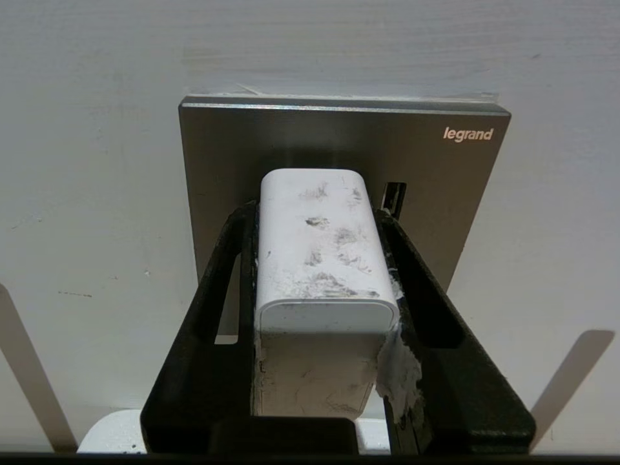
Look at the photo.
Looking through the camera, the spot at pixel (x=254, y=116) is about 11 cm away.
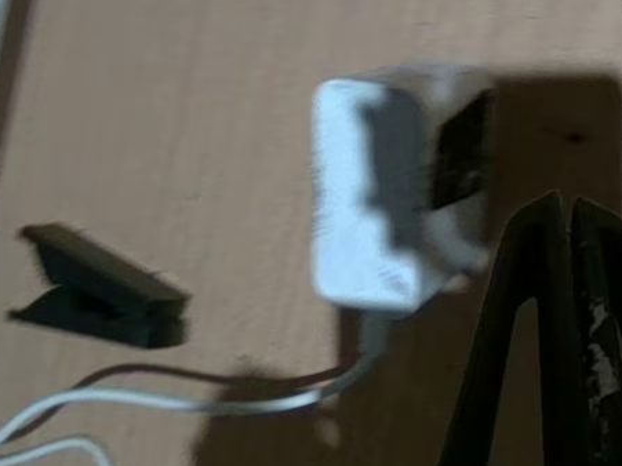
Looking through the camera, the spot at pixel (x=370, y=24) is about 27 cm away.
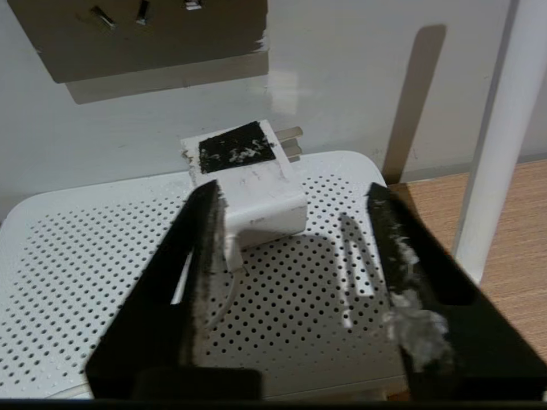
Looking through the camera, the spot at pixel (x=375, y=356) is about 15 cm away.
